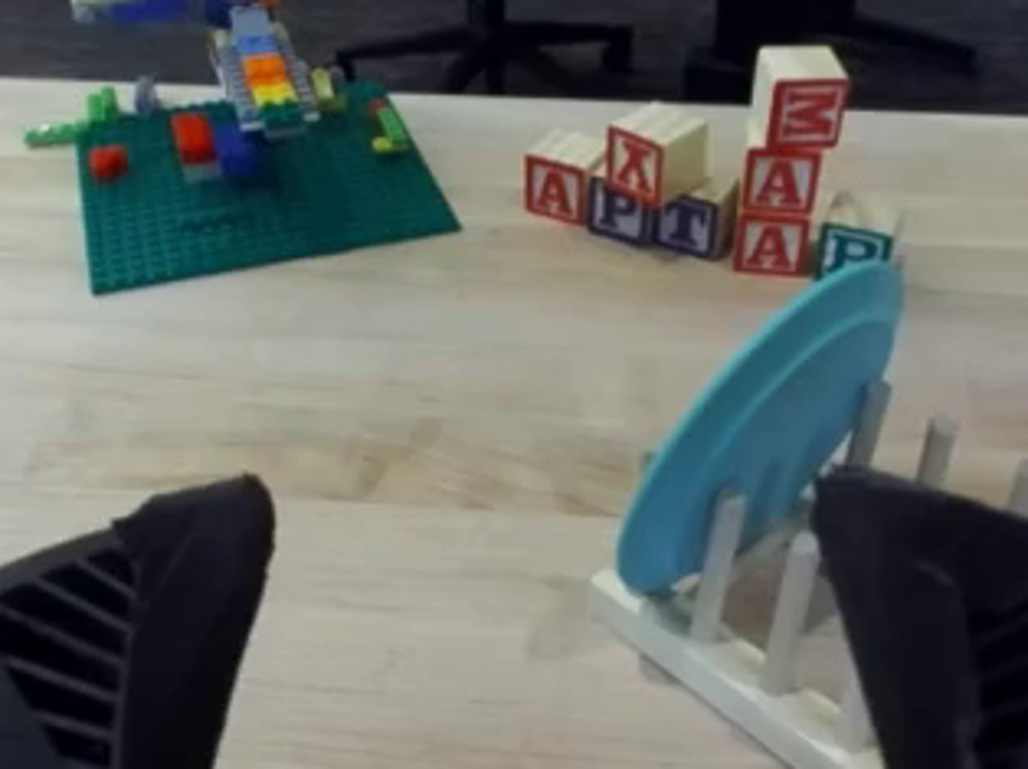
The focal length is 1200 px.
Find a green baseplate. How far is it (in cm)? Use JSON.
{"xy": [335, 197], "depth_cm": 55.6}
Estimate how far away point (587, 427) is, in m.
0.435
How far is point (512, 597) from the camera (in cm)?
37.4
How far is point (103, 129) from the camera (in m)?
0.606
